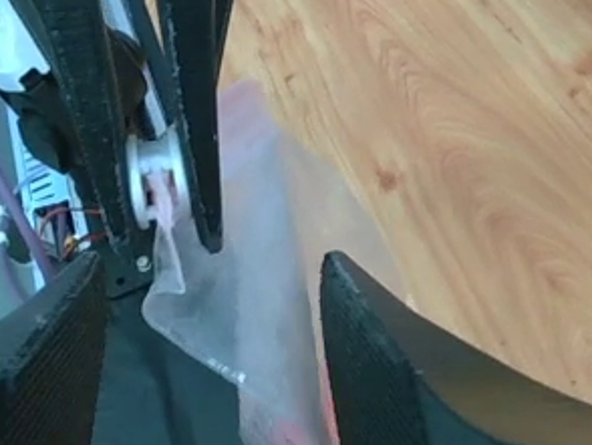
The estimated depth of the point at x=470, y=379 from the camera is 3.5 inches.
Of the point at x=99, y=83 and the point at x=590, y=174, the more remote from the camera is the point at x=590, y=174.
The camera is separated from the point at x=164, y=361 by 19.7 inches.
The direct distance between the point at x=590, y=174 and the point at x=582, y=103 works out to 2.3 inches.
